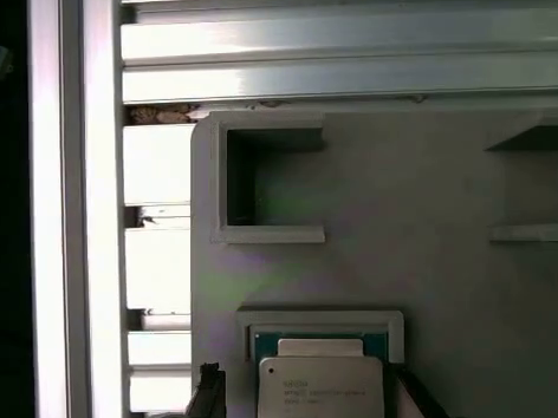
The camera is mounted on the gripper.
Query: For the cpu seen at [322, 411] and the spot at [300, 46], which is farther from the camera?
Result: the spot at [300, 46]
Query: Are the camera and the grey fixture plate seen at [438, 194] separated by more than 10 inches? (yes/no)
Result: no
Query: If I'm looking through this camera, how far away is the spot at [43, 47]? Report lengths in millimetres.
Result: 186 millimetres
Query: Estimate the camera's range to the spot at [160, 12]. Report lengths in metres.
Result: 0.187 metres
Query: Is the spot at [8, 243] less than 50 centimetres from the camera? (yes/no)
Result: no
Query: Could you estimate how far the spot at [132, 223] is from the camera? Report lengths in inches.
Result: 7.3 inches
